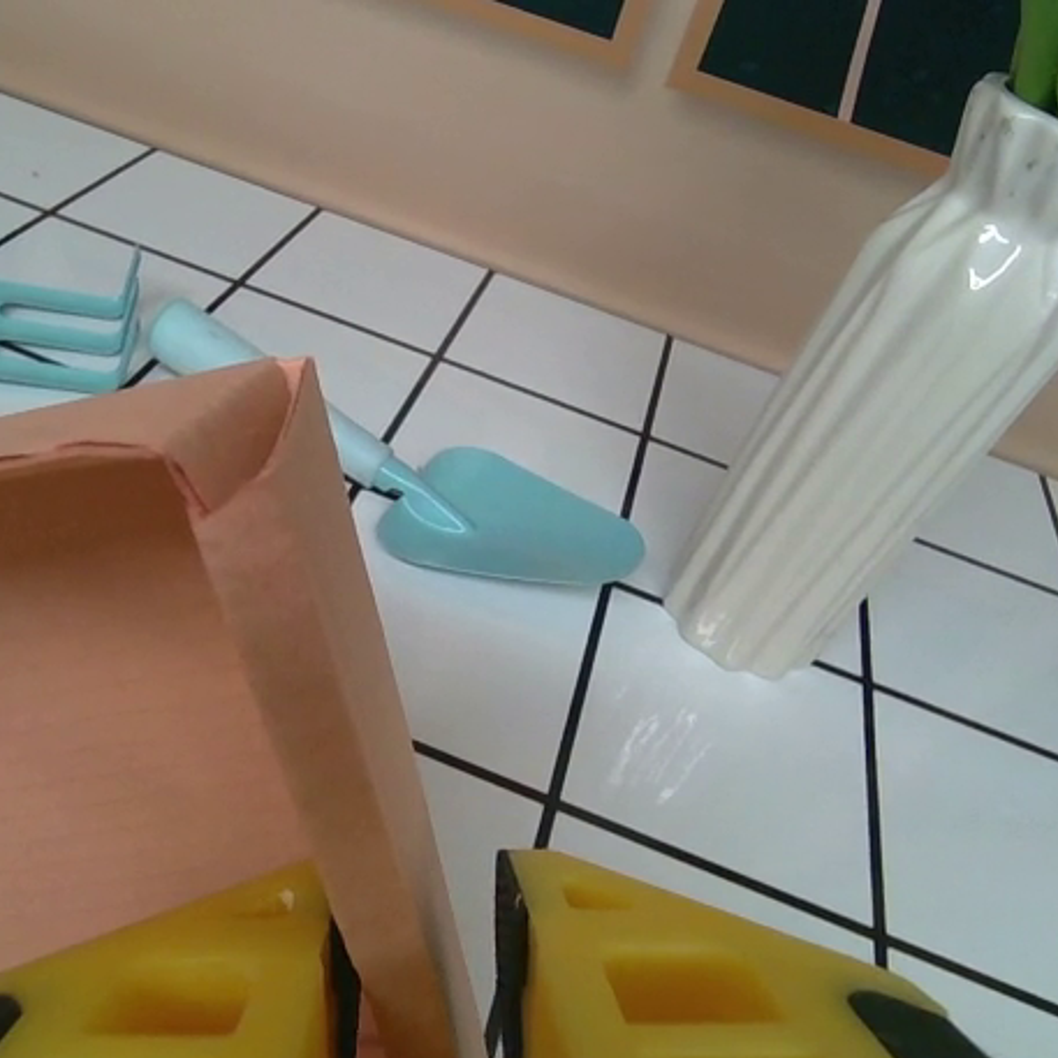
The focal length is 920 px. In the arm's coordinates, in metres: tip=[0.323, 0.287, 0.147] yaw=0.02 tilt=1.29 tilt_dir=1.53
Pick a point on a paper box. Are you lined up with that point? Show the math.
Paper box: at (28, 681)
Where the gripper would land if lowered vertically: below the picture
Gap right in the picture ≈ -0.048 m
Gap up in the picture ≈ 0.028 m
Picture right, in the arm's axes = (cos(yaw), sin(yaw)) = (cos(0.02), sin(0.02)) = (1.000, 0.020)
Picture up, in the arm's axes = (-sin(yaw), cos(yaw)) = (-0.020, 1.000)
Move = gap right × picture right + gap up × picture up = -0.048 × (1.000, 0.020) + 0.028 × (-0.020, 1.000) = (-0.049, 0.027) m
New position = tip + move = (0.323, 0.287) + (-0.049, 0.027) = (0.274, 0.314) m
Distance to move = √((-0.049)² + 0.027²) = 0.056 m
Lined up (within 0.02 m)? 0.056 ≥ 0.02, so no
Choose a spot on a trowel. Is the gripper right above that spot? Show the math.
Trowel: at (471, 515)
Where the gripper would land if lowered vertically: below the picture
Gap right in the picture ≈ 0.044 m
Gap up in the picture ≈ 0.212 m
Picture right, in the arm's axes = (cos(yaw), sin(yaw)) = (cos(0.02), sin(0.02)) = (1.000, 0.020)
Picture up, in the arm's axes = (-sin(yaw), cos(yaw)) = (-0.020, 1.000)
Move = gap right × picture right + gap up × picture up = 0.044 × (1.000, 0.020) + 0.212 × (-0.020, 1.000) = (0.040, 0.213) m
New position = tip + move = (0.323, 0.287) + (0.040, 0.213) = (0.363, 0.500) m
Distance to move = √(0.040² + 0.213²) = 0.217 m
Lined up (within 0.02 m)? 0.217 ≥ 0.02, so no
